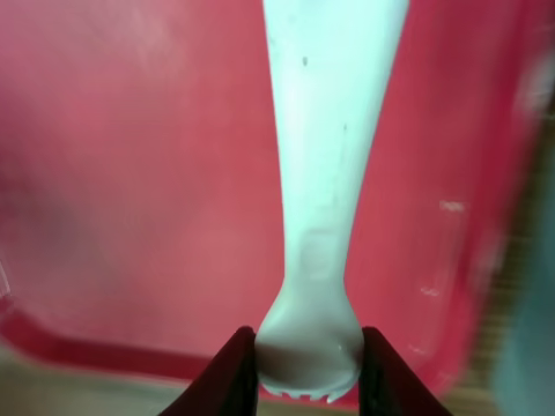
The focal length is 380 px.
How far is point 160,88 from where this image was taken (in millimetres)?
182

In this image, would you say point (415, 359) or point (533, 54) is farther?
point (415, 359)

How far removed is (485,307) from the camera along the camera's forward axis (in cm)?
19.1

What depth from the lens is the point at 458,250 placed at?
0.183 m

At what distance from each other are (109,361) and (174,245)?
0.349 feet

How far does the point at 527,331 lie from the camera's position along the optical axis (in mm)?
175

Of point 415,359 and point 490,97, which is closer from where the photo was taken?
point 490,97

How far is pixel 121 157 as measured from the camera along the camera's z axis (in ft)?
0.659

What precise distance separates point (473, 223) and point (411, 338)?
7.7 cm

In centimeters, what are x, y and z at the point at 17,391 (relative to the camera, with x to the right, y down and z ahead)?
(-19.8, 14.1, 30.2)

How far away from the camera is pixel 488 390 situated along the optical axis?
21.1cm

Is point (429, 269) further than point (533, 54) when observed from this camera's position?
Yes

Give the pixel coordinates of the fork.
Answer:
[327, 173]

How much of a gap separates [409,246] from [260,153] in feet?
0.292

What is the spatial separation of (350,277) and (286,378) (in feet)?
0.389

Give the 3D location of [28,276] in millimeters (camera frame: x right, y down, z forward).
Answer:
(-157, 44, 249)

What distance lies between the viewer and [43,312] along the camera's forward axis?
10.23 inches

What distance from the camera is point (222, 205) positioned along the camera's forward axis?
0.657 feet
